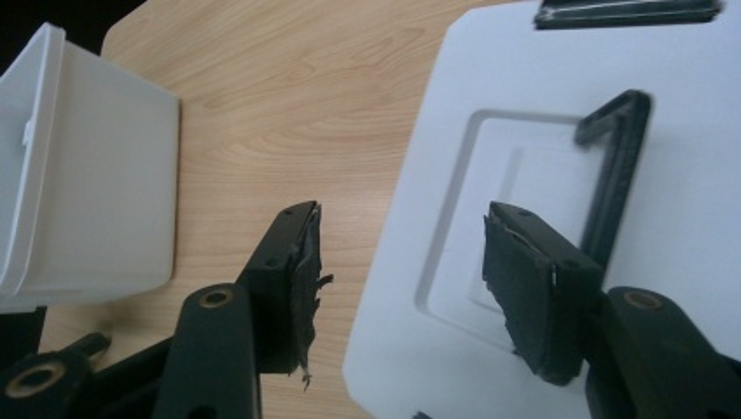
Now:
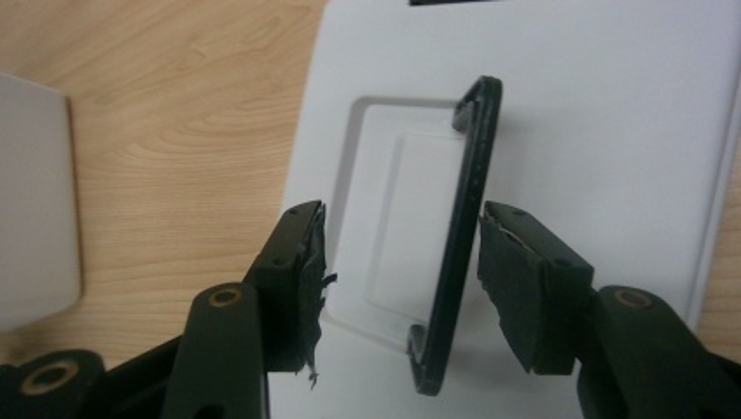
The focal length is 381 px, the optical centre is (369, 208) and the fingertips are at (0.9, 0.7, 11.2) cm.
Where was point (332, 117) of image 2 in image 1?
[449, 127]
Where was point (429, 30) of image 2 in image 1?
[556, 52]
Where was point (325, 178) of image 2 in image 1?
[438, 184]
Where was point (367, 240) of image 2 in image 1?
[475, 243]
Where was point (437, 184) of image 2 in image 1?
[556, 194]
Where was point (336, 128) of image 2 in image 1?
[452, 137]
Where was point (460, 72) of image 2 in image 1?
[588, 91]
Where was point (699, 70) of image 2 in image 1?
out of view
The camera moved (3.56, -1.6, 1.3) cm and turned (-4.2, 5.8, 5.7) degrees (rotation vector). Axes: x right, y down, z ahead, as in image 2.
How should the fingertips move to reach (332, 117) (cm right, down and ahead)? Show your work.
Same point in image 1: (449, 127)
Lens distortion: small
Corrected for the turn = (449, 127) rotated by (4.2, -5.8, -5.7) degrees = (401, 93)
Disparity in x = 401 − 332 = 69 px
Pixels from centre = 401 − 369 = 32 px
Depth = (focal length × move right − pixels from centre × move ahead) / disparity = (381 × 3.56 − 32 × 1.3) / 69 = (1356.36 − 41.6) / 69 = 1314.76 / 69 = 19.1 cm
Right of the camera = (x − centre x) × depth / focal length = (332 − 369) × 19.1 / 381 = -1.9 cm
Down from the camera = (y − centre y) × depth / focal length = (117 − 208) × 19.1 / 381 = -4.6 cm
From the fingertips = (right, down, depth) − fingertips = (-1.9, -4.6, 19.1) − (0.9, 0.7, 11.2) = (-2.8, -5.3, 7.9) cm
Between the fingers? no
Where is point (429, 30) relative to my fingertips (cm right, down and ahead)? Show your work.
Same point in image 1: (556, 52)
Lens distortion: small
Corrected for the turn = (556, 52) rotated by (4.2, -5.8, -5.7) degrees = (498, 10)
Disparity in x = 498 − 429 = 69 px
Pixels from centre = 498 − 369 = 129 px
Depth = (focal length × move right − pixels from centre × move ahead) / disparity = (381 × 3.56 − 129 × 1.3) / 69 = (1356.36 − 167.7) / 69 = 1188.66 / 69 = 17.2 cm
Right of the camera = (x − centre x) × depth / focal length = (429 − 369) × 17.2 / 381 = 2.7 cm
Down from the camera = (y − centre y) × depth / focal length = (30 − 208) × 17.2 / 381 = -8.0 cm
From the fingertips = (right, down, depth) − fingertips = (2.7, -8.0, 17.2) − (0.9, 0.7, 11.2) = (1.8, -8.7, 6.0) cm
Between the fingers? no
